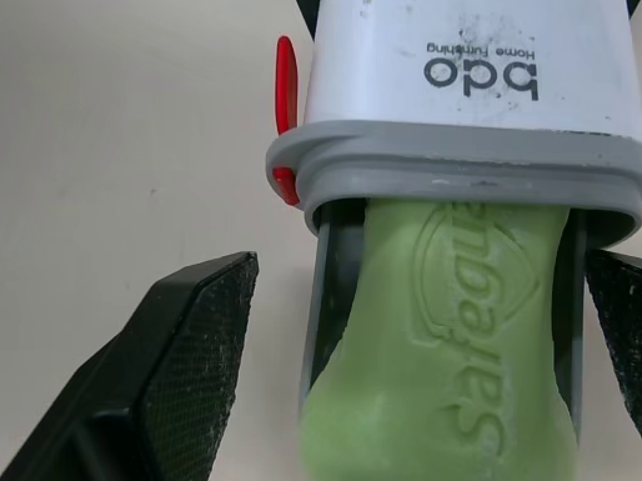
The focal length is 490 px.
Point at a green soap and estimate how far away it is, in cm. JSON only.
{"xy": [437, 424], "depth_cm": 7.3}
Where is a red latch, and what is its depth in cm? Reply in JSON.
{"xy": [285, 181], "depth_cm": 9.1}
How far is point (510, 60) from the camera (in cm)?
8.4
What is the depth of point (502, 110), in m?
0.081
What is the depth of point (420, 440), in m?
0.073
